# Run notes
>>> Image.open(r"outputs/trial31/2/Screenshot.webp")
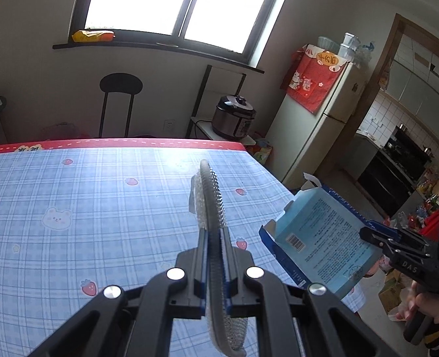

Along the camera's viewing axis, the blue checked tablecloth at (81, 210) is 325 mm out.
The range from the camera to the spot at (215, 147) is 664 mm.
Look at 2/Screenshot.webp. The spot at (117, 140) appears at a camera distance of 525 mm.
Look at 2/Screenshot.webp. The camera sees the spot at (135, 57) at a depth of 1002 mm.
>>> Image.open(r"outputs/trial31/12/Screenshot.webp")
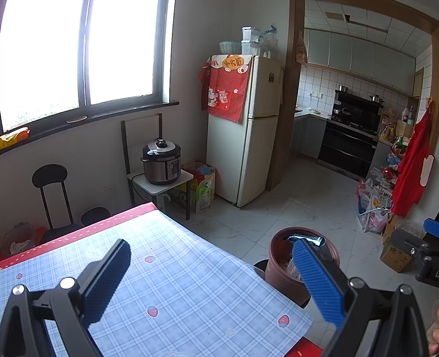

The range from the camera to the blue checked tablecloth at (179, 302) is 402 mm.
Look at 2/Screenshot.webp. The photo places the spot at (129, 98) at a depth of 1168 mm.
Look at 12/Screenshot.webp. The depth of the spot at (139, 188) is 1462 mm.
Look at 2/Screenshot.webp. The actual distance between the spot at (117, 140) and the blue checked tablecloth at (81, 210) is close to 265 mm.
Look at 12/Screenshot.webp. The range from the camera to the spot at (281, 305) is 378 mm.
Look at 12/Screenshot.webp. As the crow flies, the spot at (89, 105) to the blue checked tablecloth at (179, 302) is 1418 mm.
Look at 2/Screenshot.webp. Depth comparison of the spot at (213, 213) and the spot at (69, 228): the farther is the spot at (69, 228).
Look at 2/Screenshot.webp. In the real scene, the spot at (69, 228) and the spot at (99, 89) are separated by 1075 mm, point to point.
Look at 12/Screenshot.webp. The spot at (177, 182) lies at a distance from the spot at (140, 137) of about 482 mm.
